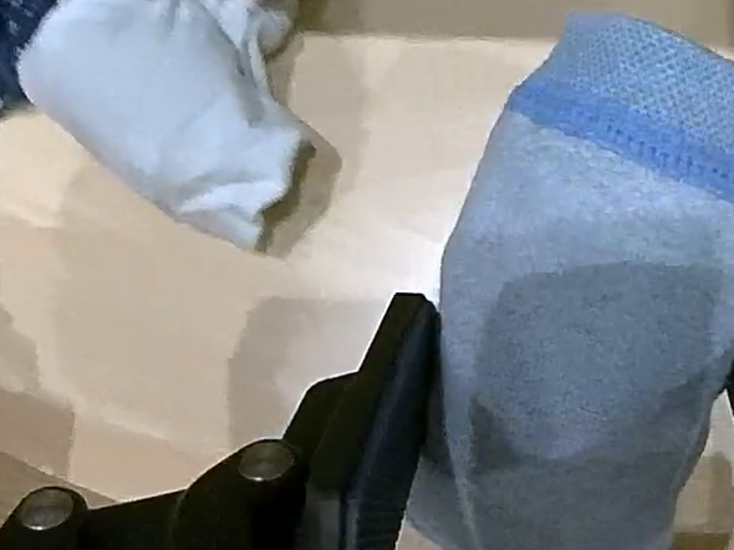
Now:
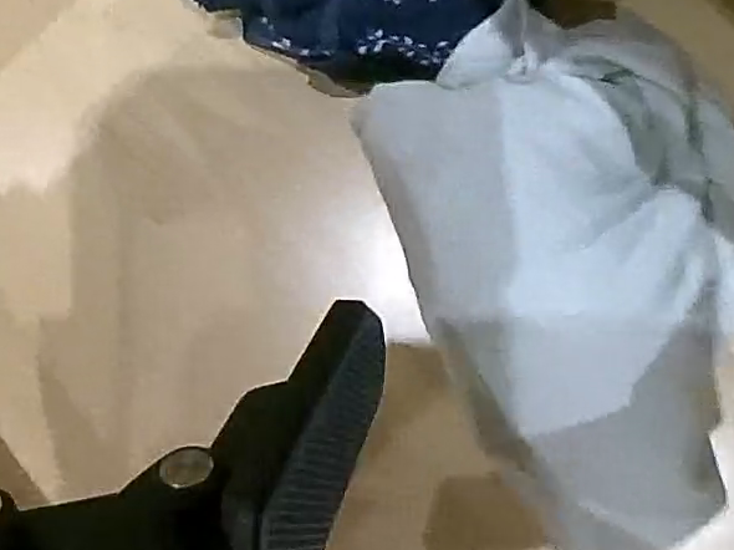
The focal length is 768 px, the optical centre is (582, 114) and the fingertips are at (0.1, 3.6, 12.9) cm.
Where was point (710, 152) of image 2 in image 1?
out of view
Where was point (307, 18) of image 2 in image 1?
out of view
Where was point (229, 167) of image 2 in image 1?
[16, 192]
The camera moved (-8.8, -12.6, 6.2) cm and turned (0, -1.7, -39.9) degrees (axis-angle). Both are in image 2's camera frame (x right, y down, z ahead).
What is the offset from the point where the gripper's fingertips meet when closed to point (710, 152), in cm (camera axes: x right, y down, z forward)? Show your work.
In image 1: out of view, so can't triangulate
Depth ≈ 16.0 cm
Right of the camera = (x - centre x) · depth / focal length = (710 - 582) · 16.0 / 768 = 2.7 cm
Down from the camera = (y - centre y) · depth / focal length = (152 - 114) · 16.0 / 768 = 0.8 cm
From the fingertips = (right, down, depth) - fingertips = (2.7, 0.8, 16.0) - (0.1, 3.6, 12.9) = (2.6, -2.8, 3.1) cm
Between the fingers? no
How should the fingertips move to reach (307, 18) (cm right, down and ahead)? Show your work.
In image 1: out of view, so can't triangulate
Depth ≈ 16.4 cm
Right of the camera ≈ -6.2 cm
Down from the camera ≈ -2.2 cm
From the fingertips = (right, down, depth) - fingertips = (-6.2, -2.2, 16.4) - (0.1, 3.6, 12.9) = (-6.3, -5.8, 3.5) cm
Between the fingers? no
